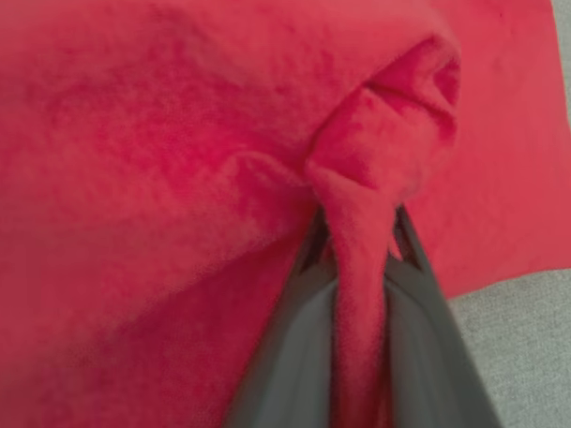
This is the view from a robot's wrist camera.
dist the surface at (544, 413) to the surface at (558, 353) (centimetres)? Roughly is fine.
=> Around 3 cm.
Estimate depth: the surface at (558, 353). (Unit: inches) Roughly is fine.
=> Around 8 in.
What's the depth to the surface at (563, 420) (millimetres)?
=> Around 209 mm.
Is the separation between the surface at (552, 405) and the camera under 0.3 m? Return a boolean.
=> True
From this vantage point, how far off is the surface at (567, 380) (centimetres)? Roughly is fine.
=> Around 21 cm.
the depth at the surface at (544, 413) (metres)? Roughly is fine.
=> Around 0.21 m.
